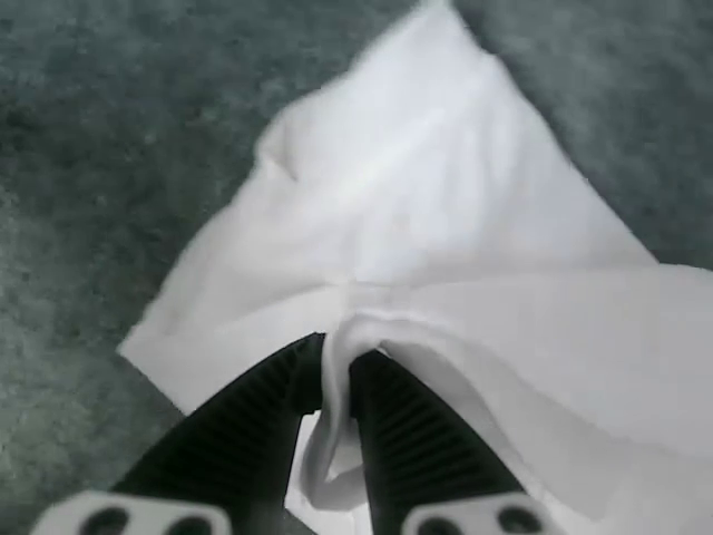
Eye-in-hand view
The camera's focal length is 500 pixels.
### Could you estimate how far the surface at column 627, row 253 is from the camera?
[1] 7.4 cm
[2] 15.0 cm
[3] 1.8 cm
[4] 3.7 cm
2

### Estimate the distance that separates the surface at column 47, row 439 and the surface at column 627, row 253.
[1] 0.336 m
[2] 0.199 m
2

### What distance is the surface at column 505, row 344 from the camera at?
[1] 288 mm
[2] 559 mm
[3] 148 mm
3

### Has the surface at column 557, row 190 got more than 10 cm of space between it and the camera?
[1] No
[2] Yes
2

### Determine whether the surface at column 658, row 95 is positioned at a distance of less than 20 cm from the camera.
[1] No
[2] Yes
2

